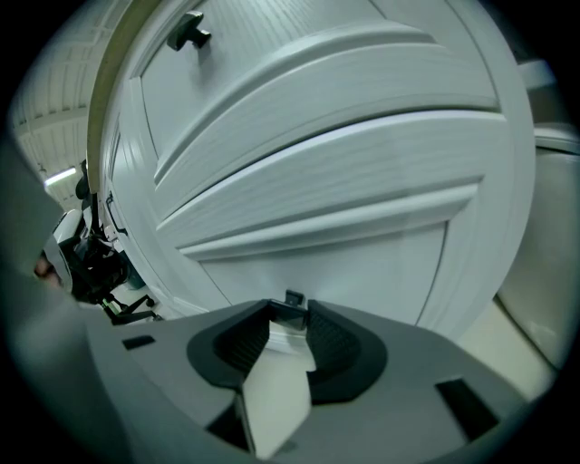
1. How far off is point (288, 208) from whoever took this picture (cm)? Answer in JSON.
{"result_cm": 6.6}
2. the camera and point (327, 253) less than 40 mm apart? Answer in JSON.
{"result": false}
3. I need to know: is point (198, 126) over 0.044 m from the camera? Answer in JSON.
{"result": true}
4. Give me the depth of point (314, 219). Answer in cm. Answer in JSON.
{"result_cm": 6.4}
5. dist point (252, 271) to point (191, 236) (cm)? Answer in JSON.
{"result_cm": 7.0}
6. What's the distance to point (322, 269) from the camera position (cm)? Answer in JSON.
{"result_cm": 9.5}
